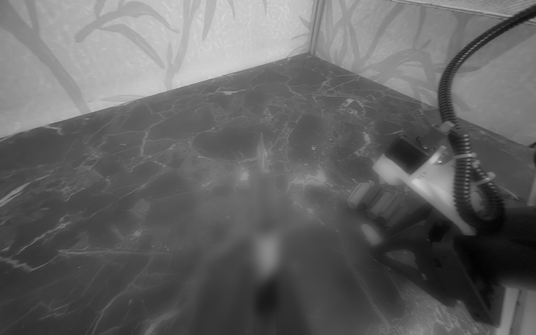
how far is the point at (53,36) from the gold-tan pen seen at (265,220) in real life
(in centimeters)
About 57.9 cm, straight-line.
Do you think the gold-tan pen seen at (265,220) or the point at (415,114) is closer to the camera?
The gold-tan pen seen at (265,220).
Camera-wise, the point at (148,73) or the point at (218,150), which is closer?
It's the point at (218,150).
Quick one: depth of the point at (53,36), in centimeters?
Somewhere near 37.5 cm.
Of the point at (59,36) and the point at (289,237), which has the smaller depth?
The point at (289,237) is the nearer one.
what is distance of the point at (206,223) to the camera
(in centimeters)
27.5 cm, roughly.
